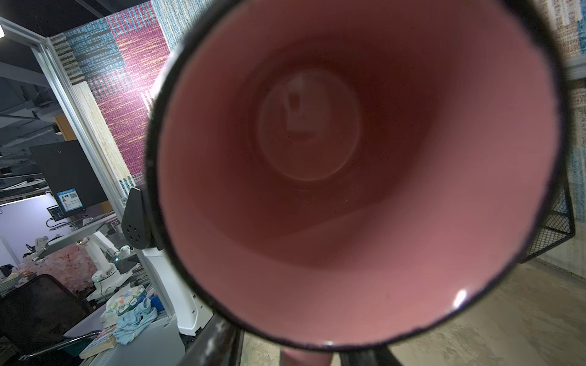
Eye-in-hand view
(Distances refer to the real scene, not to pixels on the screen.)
> Between pixel column 339, row 300 and pixel column 170, row 24, what's the distance? A rough figure will do. Reply in plain English.
The distance from pixel column 339, row 300 to pixel column 170, row 24 is 84 cm.
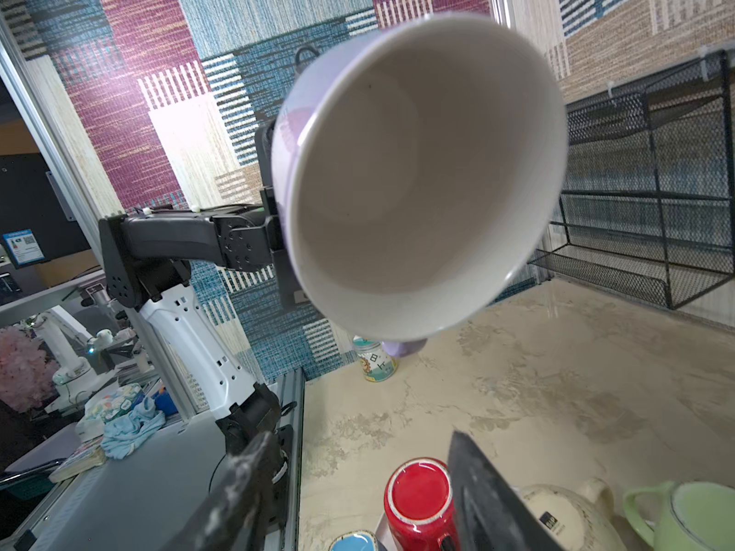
> Between pixel column 488, row 467 and pixel column 399, row 34, what's the distance? A rough figure will do. Reply in plain English.
The distance from pixel column 488, row 467 to pixel column 399, row 34 is 9 cm.
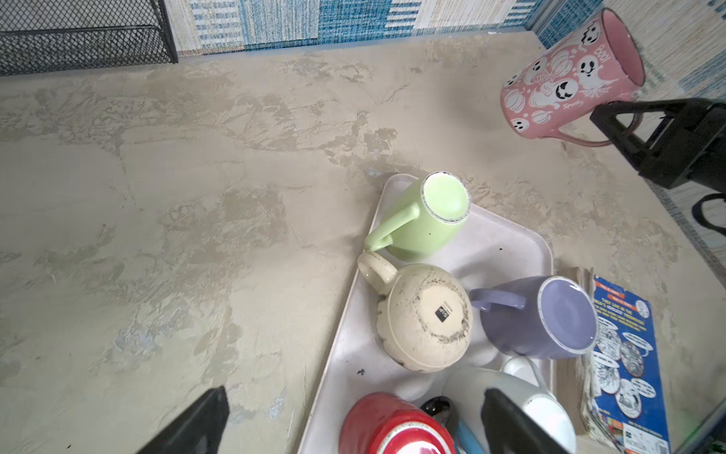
> Between pixel column 480, row 62 and pixel column 227, row 192, what's the distance? A rough figure will do. Reply in plain English.
The distance from pixel column 480, row 62 to pixel column 227, row 192 is 55 cm.
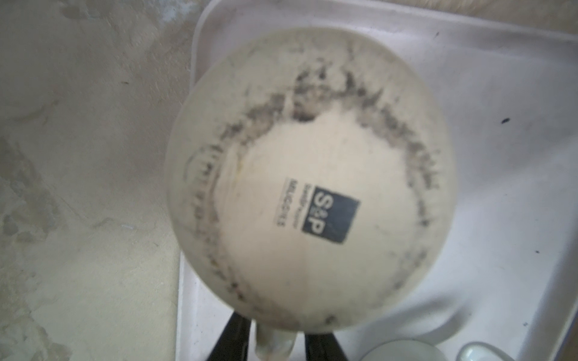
> Between pixel column 147, row 126 and pixel column 465, row 122, what's the distance? A rough figure will do. Reply in plain English.
The distance from pixel column 147, row 126 to pixel column 465, row 122 is 21 cm.
